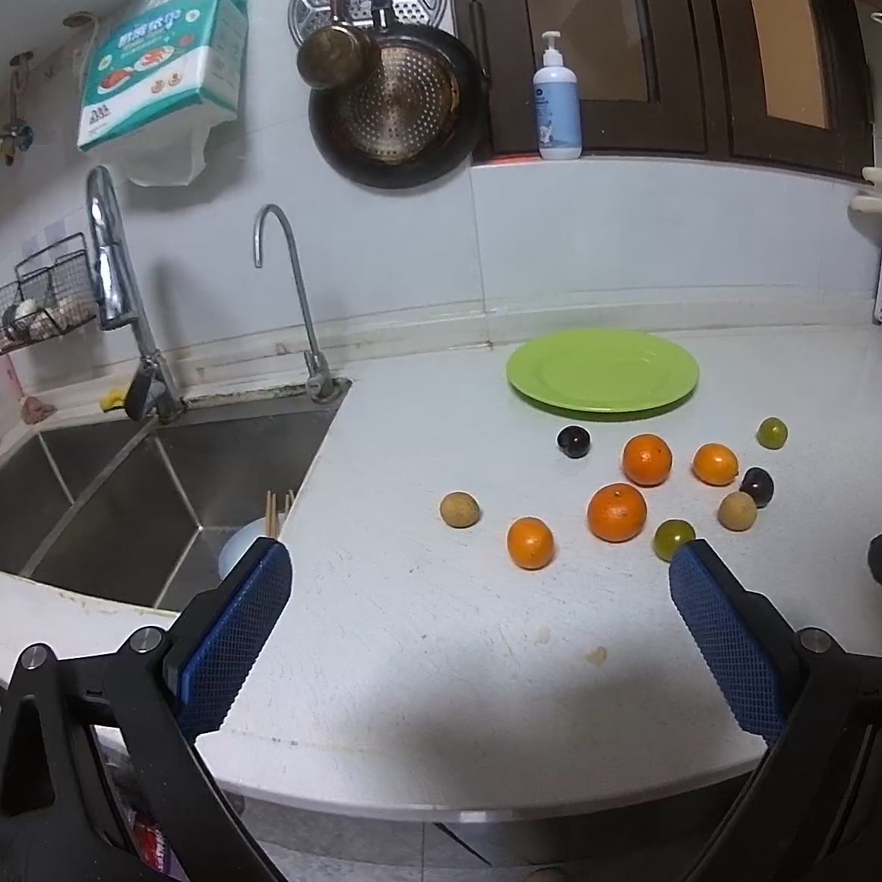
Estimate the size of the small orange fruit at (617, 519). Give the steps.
Actual span ≈ 3.9 cm
Opposite edges: (617, 483), (617, 542)
Span in pixels = 542 − 483 = 59 px
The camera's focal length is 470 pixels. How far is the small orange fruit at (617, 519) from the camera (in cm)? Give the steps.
Depth = focal length × actual span / span in pixels = 470 × 3.9 / 59 = 31.1 cm
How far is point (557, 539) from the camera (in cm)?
31.4
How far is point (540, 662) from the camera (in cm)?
22.9
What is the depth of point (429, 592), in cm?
28.4
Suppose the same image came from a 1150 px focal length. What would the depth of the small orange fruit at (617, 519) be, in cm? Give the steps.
Depth = focal length × actual span / span in pixels = 1150 × 3.9 / 59 = 76.0 cm
